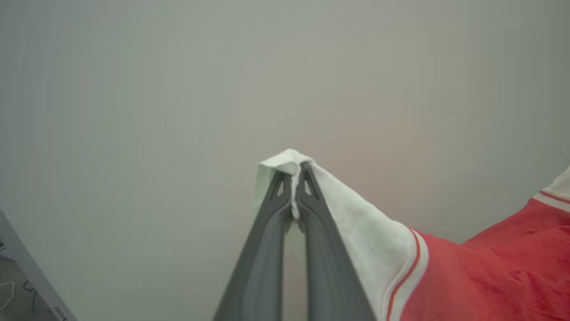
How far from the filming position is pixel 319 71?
31.3 centimetres

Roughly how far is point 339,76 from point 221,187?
25.3 centimetres

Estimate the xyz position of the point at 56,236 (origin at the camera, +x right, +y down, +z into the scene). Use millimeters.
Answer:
(-354, 131, 318)

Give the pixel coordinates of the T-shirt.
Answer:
[490, 276]

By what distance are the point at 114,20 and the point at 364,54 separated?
33.4cm

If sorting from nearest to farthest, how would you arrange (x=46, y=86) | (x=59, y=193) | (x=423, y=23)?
(x=46, y=86) → (x=59, y=193) → (x=423, y=23)

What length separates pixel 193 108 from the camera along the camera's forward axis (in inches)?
11.42

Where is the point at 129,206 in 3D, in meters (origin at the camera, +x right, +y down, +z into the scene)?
(-0.234, 0.081, 0.321)

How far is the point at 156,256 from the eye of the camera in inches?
14.44

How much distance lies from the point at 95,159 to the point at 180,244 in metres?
0.184

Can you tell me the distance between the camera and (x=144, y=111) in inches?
11.12

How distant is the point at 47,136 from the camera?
272 mm

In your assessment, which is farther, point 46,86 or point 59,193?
point 59,193

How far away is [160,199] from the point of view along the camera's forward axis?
12.80 inches

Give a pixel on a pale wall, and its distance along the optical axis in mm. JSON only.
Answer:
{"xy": [133, 89], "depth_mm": 272}

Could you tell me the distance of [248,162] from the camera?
330 mm

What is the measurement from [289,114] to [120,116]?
0.227 metres

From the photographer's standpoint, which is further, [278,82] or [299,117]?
[299,117]

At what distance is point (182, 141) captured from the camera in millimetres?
302
